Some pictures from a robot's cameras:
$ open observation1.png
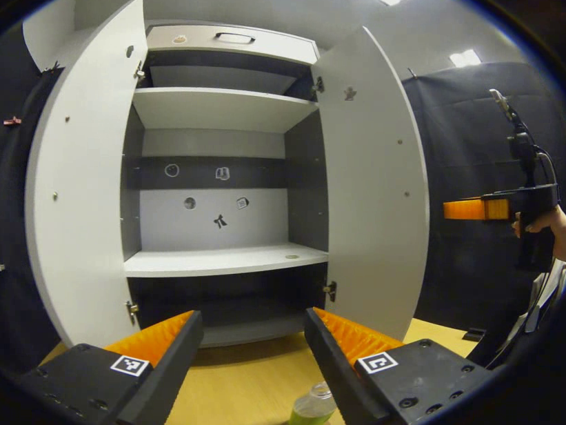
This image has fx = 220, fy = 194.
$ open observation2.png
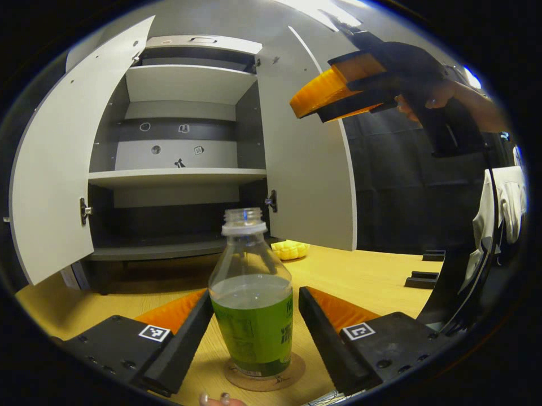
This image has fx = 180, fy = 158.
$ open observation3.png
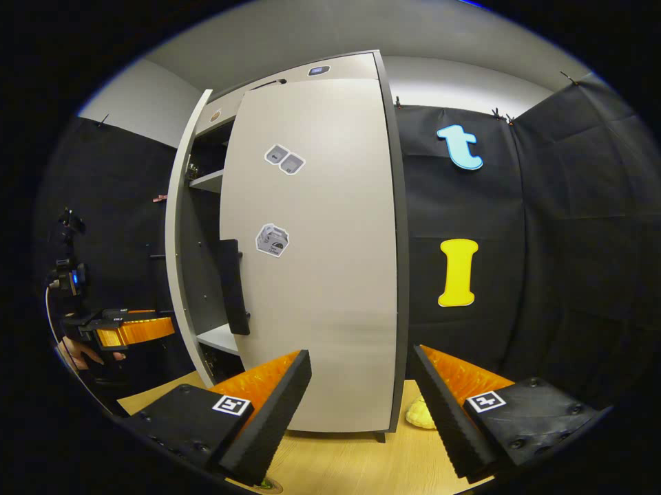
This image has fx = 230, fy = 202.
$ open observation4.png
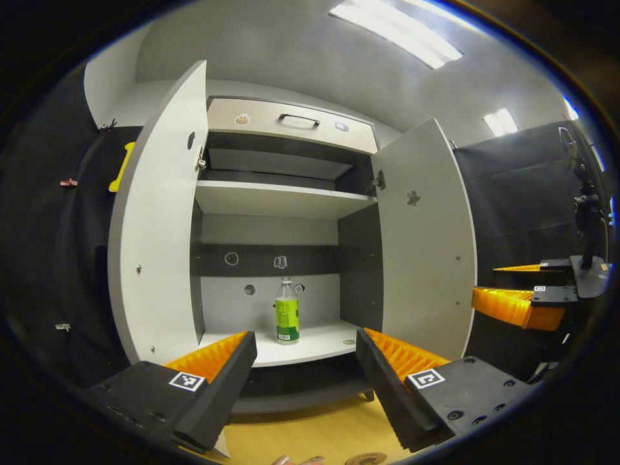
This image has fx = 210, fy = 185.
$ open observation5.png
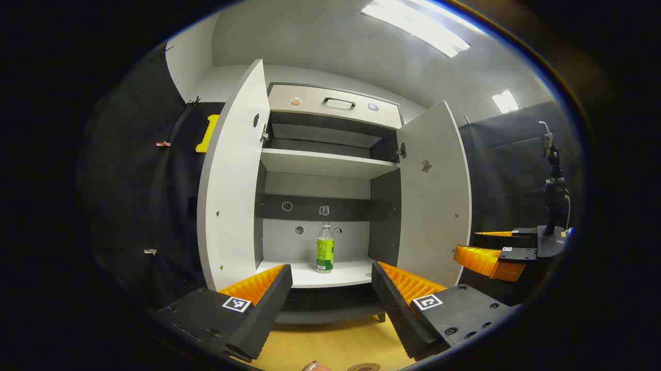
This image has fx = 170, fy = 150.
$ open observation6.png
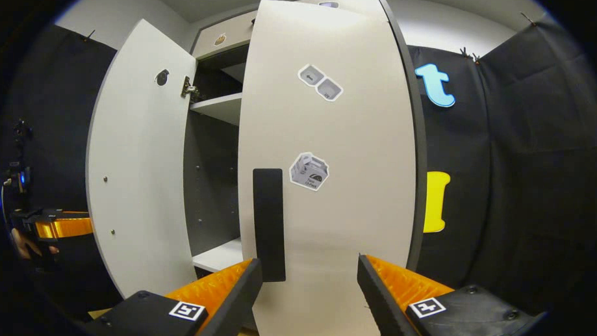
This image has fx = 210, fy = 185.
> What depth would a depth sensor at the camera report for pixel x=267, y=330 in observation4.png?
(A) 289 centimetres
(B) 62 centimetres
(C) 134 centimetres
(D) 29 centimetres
(B)
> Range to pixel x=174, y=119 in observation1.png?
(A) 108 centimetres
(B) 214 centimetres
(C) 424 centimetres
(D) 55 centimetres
(D)
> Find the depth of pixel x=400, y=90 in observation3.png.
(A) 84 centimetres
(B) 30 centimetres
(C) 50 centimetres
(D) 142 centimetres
(A)
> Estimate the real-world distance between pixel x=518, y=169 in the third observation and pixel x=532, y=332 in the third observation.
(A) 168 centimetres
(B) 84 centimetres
(B)
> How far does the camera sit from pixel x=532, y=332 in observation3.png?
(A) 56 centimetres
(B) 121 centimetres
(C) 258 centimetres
(A)
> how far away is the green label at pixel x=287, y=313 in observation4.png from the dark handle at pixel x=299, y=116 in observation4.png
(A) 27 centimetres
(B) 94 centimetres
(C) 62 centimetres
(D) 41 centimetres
(C)
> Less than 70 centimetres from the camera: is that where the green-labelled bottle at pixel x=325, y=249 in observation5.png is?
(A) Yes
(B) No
(A)
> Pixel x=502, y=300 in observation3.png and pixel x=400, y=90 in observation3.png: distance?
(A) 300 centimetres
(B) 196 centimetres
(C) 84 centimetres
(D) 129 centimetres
(D)
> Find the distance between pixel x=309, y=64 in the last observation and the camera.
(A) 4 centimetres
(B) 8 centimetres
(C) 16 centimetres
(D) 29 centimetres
(D)
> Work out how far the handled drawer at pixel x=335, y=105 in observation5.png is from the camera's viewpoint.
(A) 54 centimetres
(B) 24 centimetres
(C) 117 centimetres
(A)
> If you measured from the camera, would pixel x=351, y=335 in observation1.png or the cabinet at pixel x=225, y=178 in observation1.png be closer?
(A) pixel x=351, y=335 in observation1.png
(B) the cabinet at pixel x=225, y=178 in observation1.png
(A)
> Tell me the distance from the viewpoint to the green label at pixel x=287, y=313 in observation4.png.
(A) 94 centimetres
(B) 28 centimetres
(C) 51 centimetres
(C)
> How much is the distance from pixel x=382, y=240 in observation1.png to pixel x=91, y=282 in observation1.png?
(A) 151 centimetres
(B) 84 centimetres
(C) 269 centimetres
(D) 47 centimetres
(D)
